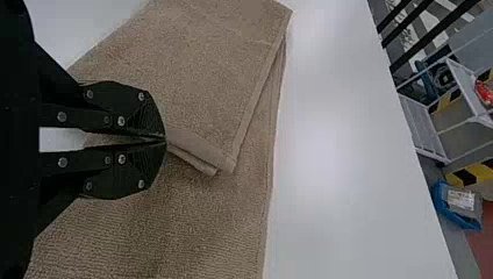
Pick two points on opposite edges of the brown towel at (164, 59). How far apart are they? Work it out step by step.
Real span ~ 16.6 cm
Opposite edges: (108, 38), (258, 94)
Span in the image = sqrt((258 - 108)**2 + (94 - 38)**2) = 160 px
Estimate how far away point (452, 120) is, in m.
1.954
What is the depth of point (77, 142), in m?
0.204
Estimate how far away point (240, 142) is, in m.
0.251
